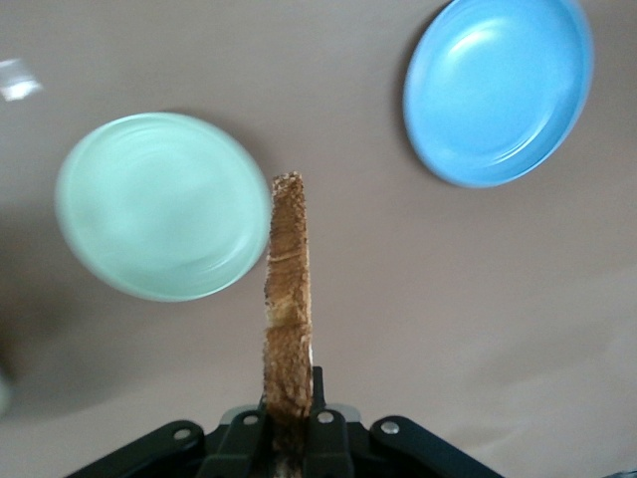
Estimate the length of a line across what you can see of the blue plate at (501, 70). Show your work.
Real span: about 19.8 cm
Opposite edges: (404, 93), (586, 93)
Apparent span = 586 - 404 = 182 px
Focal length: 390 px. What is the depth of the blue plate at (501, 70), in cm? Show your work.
Distance = focal length * real span / apparent span = 390 * 19.8 / 182 = 42.4 cm
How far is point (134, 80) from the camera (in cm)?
35.9
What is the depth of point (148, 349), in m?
0.48
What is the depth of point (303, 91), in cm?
38.5
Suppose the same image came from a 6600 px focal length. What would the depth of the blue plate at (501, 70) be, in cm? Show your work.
Distance = focal length * real span / apparent span = 6600 * 19.8 / 182 = 718.0 cm
